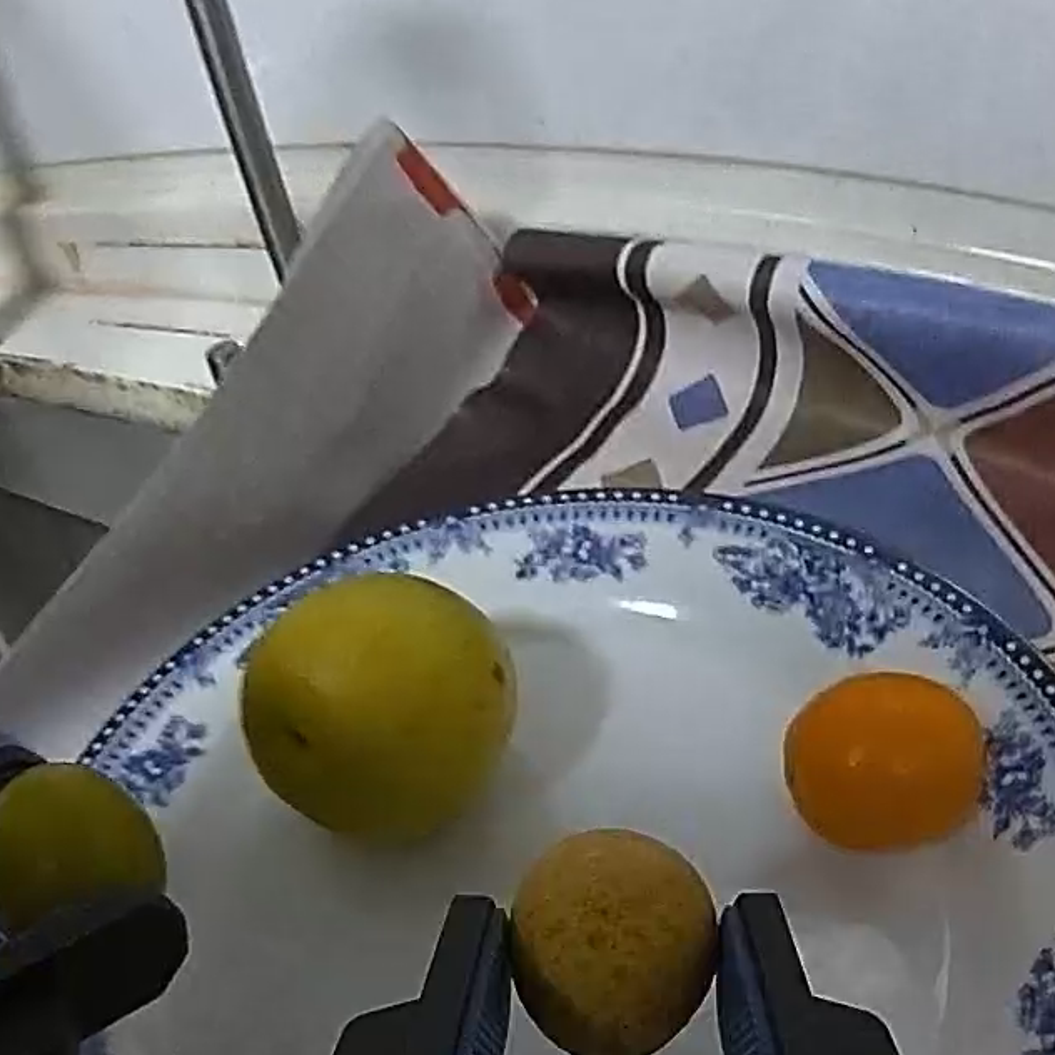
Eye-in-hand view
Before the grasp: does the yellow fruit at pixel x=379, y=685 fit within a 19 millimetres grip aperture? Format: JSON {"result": false}
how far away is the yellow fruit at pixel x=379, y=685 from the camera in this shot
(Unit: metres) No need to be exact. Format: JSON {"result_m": 0.17}
